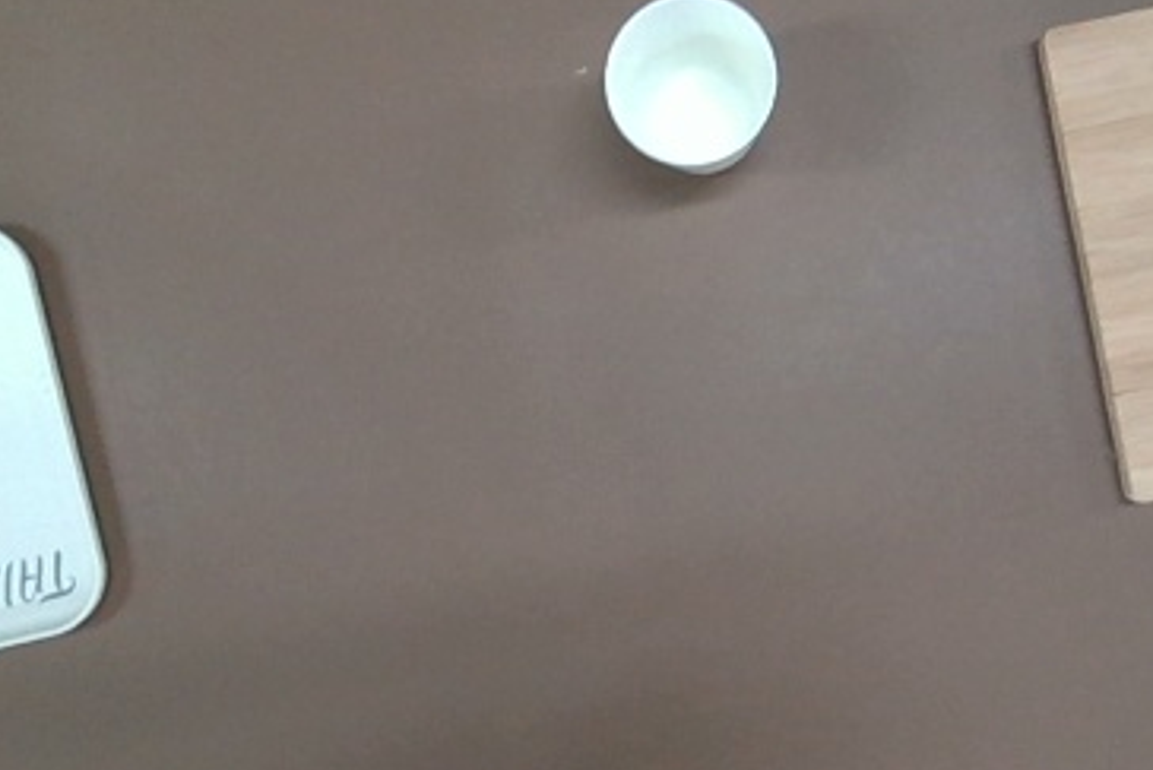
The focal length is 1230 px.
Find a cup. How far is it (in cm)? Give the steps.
Pixel: (688, 80)
Edge pixels: (613, 41), (766, 118)
Apparent span = sqrt((766 - 613)^2 + (118 - 41)^2) = 171 px
Real span: about 7.6 cm
Distance from the camera = focal length * real span / apparent span = 1230 * 7.6 / 171 = 54.7 cm
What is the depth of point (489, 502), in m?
0.634
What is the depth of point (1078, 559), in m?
0.621
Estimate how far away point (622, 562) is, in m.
0.631
